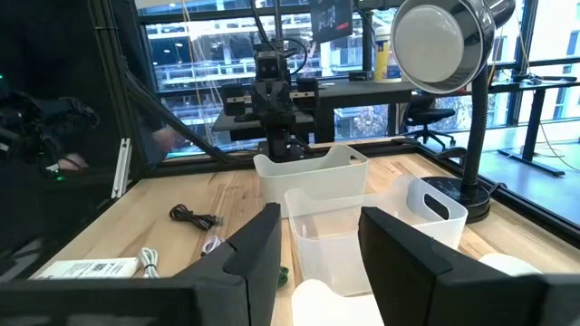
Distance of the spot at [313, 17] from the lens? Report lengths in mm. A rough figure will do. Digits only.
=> 1409
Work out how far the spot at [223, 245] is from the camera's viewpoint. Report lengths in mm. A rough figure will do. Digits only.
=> 72
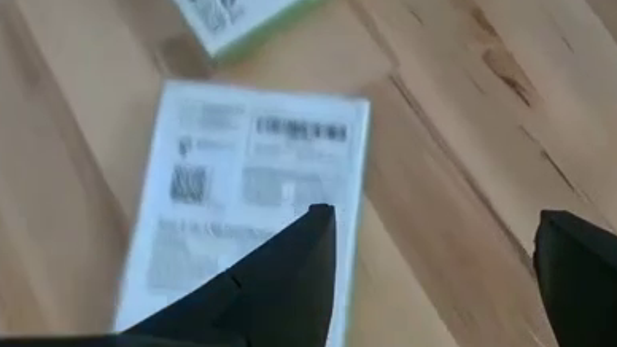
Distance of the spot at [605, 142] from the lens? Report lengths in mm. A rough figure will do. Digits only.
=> 199
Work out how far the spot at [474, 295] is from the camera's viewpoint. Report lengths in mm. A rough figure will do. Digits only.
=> 198
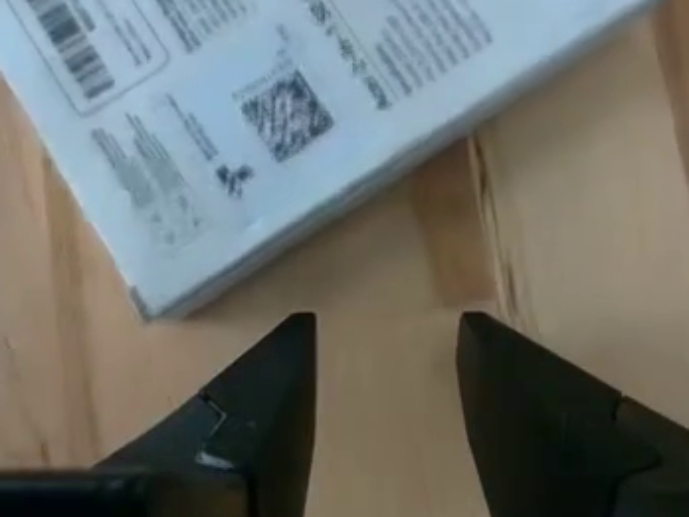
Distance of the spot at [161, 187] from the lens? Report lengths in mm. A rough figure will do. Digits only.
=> 106
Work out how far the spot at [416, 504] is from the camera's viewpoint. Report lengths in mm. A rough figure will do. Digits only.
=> 126
